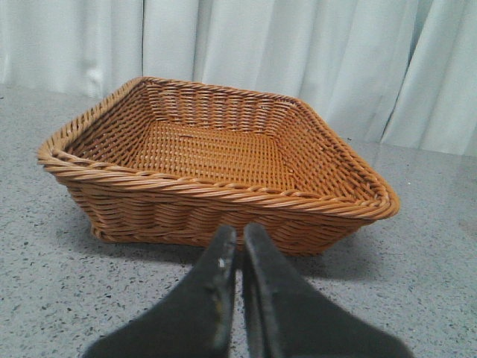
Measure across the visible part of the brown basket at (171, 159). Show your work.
Actual size ≈ 23.7 cm
Opposite edges: (38, 153), (381, 177)
Size in the image = √((381 - 38)² + (177 - 153)²) = 344 px
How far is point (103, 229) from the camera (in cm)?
24.7
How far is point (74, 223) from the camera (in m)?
0.271
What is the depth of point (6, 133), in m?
0.399
